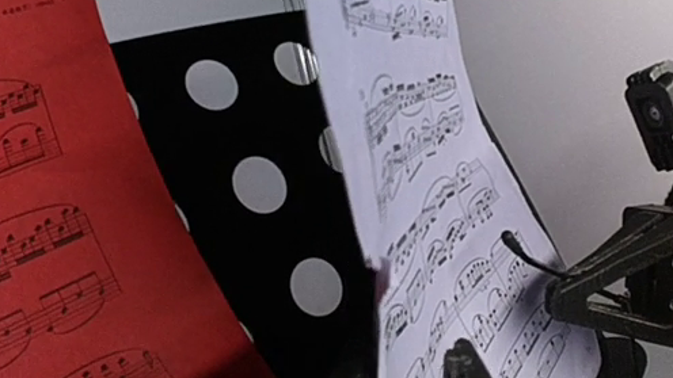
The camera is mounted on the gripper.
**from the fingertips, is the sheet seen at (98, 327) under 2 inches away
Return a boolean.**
False

